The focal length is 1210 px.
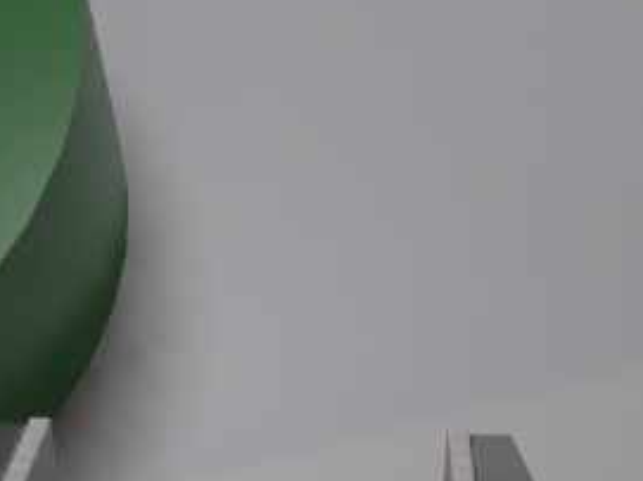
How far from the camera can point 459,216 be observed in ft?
0.583

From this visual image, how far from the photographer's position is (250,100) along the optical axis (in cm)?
18.3

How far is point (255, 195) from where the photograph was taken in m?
0.177

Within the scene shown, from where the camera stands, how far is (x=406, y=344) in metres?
0.169

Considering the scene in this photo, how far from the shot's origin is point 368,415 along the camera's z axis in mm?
165

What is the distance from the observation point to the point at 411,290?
173 mm

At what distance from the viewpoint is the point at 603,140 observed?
184 mm

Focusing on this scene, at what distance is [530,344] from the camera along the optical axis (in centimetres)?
17.0

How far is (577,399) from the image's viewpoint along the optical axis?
0.168 meters
